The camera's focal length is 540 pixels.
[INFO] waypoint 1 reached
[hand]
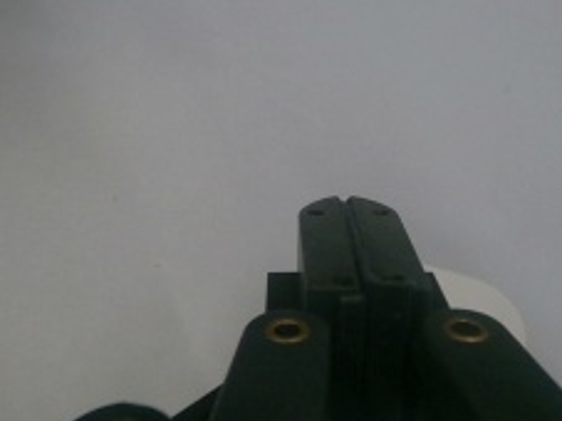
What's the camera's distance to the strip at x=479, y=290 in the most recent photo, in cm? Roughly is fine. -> 15
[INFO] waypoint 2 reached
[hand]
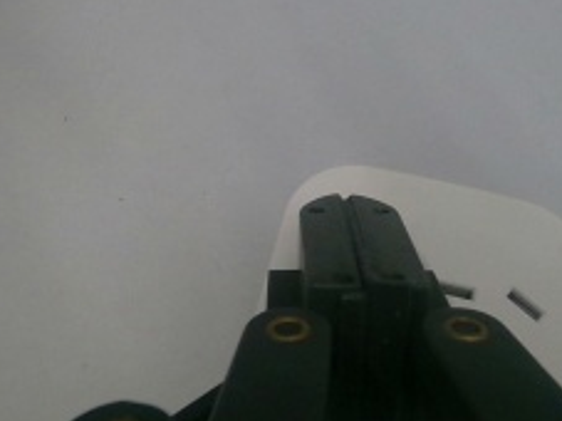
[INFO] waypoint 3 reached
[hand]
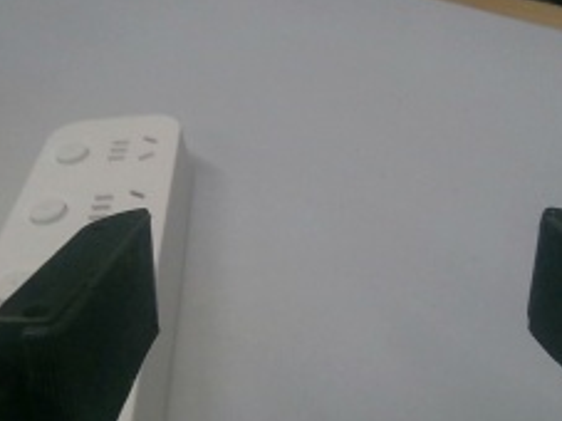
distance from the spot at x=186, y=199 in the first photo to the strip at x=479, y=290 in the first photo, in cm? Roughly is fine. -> 11
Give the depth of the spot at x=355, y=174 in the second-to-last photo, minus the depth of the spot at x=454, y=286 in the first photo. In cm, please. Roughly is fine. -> -3
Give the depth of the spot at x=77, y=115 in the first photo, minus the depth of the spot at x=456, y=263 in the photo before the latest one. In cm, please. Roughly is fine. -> 11
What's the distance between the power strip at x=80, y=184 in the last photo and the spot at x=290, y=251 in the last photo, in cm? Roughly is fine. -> 10
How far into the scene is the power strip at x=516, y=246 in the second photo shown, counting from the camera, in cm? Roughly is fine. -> 11
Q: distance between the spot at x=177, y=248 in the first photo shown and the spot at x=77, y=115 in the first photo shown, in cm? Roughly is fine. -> 8
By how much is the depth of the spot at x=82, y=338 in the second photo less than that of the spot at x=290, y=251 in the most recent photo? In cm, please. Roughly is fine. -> 11
